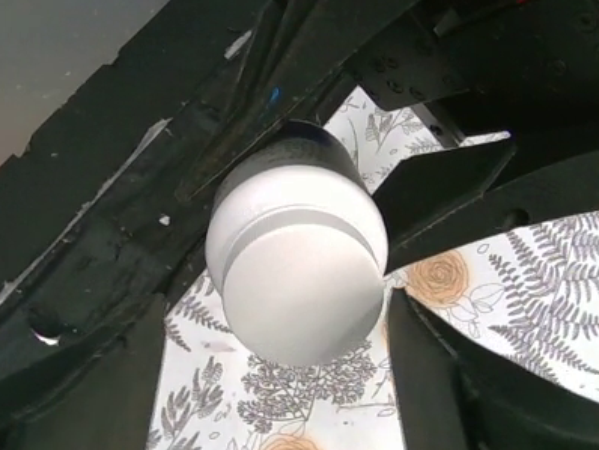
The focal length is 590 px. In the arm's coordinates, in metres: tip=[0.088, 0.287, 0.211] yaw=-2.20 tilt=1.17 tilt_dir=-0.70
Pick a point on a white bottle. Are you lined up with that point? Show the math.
White bottle: at (297, 247)
Going straight down, the gripper lands at: (276, 308)
Gap right in the image ≈ 0.002 m
Gap up in the image ≈ 0.011 m
Image right, in the arm's axes = (cos(yaw), sin(yaw)) = (cos(-2.20), sin(-2.20)) = (-0.589, -0.808)
Image up, in the arm's axes = (-sin(yaw), cos(yaw)) = (0.808, -0.589)
Move = gap right × image right + gap up × image up = 0.002 × (-0.589, -0.808) + 0.011 × (0.808, -0.589) = (0.008, -0.008) m
New position = tip + move = (0.088, 0.287) + (0.008, -0.008) = (0.096, 0.279) m
Distance to move = √(0.008² + (-0.008)²) = 0.011 m
Lined up (within 0.02 m)? 0.011 < 0.02, so yes
